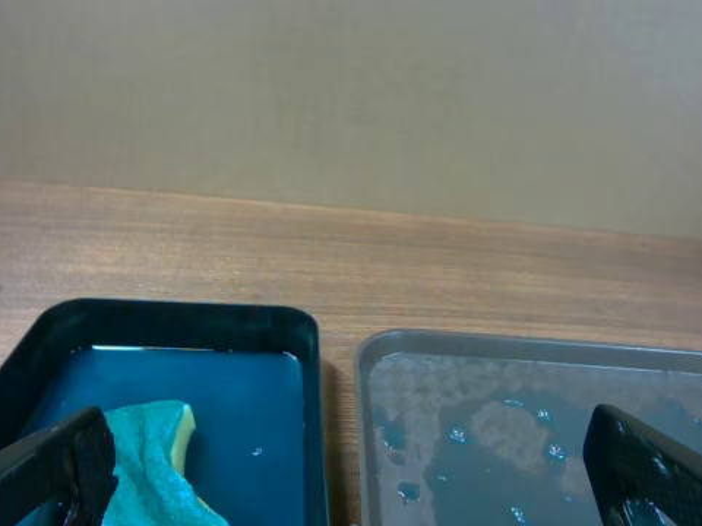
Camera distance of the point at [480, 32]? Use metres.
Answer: about 0.519 metres
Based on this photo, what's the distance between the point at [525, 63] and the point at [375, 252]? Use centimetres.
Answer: about 27.6 centimetres
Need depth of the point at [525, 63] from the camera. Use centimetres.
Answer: about 53.8 centimetres
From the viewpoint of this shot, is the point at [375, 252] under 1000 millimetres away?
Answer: yes
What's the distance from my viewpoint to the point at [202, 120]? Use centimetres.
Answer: about 54.7 centimetres
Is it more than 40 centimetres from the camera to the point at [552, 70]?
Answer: yes
